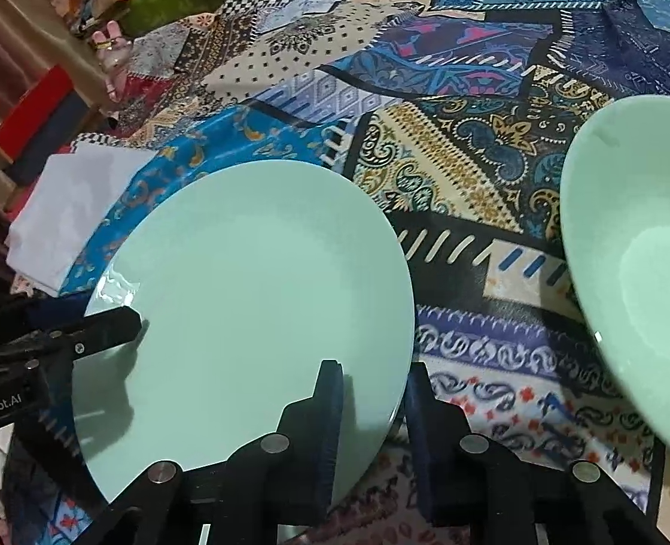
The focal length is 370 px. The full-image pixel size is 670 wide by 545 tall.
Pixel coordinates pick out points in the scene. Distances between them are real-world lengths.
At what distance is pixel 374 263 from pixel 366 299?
14 mm

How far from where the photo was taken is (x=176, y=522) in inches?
2.23

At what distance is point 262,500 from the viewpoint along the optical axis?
0.199 feet

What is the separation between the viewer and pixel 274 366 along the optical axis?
145 millimetres

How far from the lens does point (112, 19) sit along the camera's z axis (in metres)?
0.95

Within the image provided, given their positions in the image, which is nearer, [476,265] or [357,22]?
[476,265]

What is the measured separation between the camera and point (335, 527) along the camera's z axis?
101mm

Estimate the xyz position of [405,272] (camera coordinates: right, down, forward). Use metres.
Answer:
(0.025, 0.000, 0.133)

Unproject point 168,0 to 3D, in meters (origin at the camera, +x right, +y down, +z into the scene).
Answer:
(-0.661, -1.037, 1.025)

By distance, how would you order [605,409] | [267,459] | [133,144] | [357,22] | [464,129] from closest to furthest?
1. [267,459]
2. [605,409]
3. [464,129]
4. [357,22]
5. [133,144]

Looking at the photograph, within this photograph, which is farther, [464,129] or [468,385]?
[464,129]

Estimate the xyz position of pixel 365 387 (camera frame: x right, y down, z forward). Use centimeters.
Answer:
(1.0, 3.9, 12.1)

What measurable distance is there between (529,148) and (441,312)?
8.6 cm

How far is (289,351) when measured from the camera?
0.14m

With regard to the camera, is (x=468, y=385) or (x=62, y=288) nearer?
(x=468, y=385)

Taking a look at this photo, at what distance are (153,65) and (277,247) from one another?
80.2 centimetres

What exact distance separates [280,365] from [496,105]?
0.16 m

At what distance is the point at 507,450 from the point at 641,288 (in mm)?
100

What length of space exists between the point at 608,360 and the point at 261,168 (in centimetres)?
17.3

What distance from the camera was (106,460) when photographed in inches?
5.24

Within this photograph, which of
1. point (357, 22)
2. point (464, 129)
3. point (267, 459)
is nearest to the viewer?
point (267, 459)

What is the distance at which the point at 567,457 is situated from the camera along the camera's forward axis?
0.293 feet

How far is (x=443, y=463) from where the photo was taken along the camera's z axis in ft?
0.23
